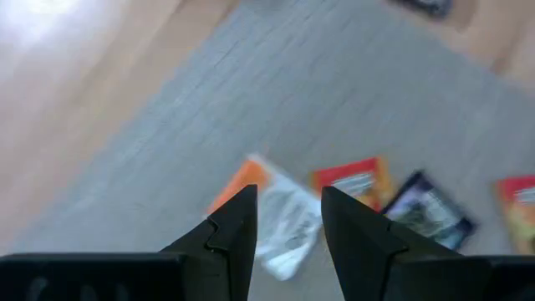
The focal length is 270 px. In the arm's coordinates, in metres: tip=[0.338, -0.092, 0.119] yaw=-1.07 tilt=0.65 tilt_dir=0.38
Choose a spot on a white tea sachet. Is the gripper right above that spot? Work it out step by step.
White tea sachet: at (284, 221)
Spot straight below the gripper: (270, 218)
Gap right in the image ≈ 0.012 m
Gap up in the image ≈ -0.003 m
Image right, in the arm's axes = (cos(yaw), sin(yaw)) = (cos(-1.07), sin(-1.07)) = (0.480, -0.877)
Image up, in the arm's axes = (-sin(yaw), cos(yaw)) = (0.877, 0.480)
Move = gap right × image right + gap up × image up = 0.012 × (0.480, -0.877) + (-0.003) × (0.877, 0.480) = (0.003, -0.012) m
Target = tip + move = (0.338, -0.092) + (0.003, -0.012) = (0.341, -0.104) m
Distance to move = √(0.003² + (-0.012)²) = 0.012 m
Lined up (within 0.02 m)? 0.012 < 0.02, so yes
